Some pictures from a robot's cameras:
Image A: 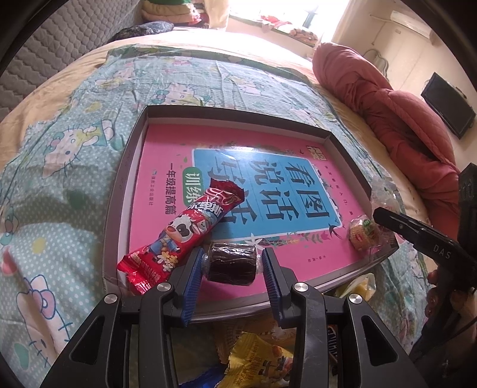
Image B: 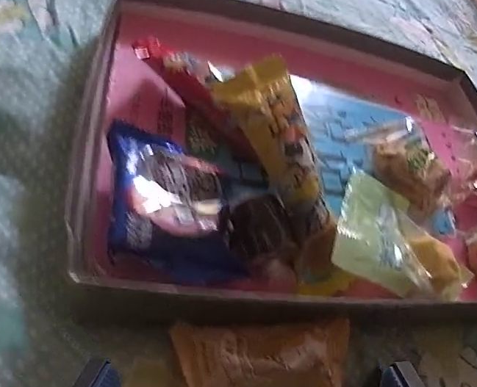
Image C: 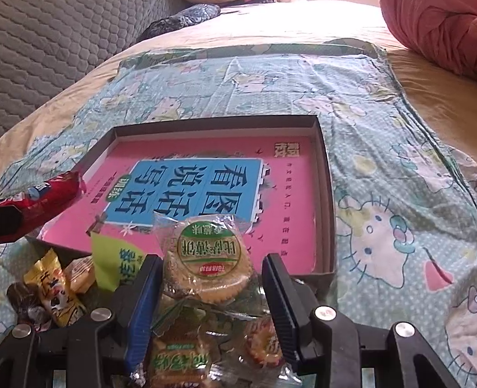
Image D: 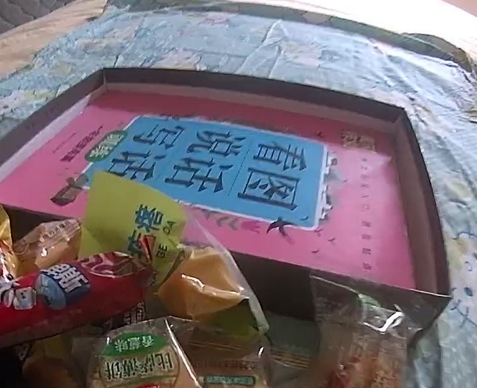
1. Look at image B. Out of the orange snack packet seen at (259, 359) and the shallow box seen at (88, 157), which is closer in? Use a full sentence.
Between the orange snack packet seen at (259, 359) and the shallow box seen at (88, 157), the lens is nearest to the orange snack packet.
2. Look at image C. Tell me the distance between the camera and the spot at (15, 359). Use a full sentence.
The spot at (15, 359) appears at a camera distance of 4.5 cm.
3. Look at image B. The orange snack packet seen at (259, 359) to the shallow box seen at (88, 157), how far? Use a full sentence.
The segment joining the orange snack packet seen at (259, 359) and the shallow box seen at (88, 157) has a length of 11.8 cm.
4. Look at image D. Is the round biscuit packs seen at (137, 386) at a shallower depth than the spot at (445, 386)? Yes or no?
yes
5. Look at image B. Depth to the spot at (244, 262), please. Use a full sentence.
The spot at (244, 262) has a depth from the camera of 19.3 cm.
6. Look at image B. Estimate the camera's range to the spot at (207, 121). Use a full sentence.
Along the camera's viewing axis, the spot at (207, 121) is 25.6 cm out.
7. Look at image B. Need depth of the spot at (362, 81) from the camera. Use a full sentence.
The spot at (362, 81) is at a depth of 34.1 cm.
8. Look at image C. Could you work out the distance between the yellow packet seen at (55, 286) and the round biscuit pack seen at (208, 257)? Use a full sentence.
As the crow flies, the yellow packet seen at (55, 286) to the round biscuit pack seen at (208, 257) is 15.5 cm.
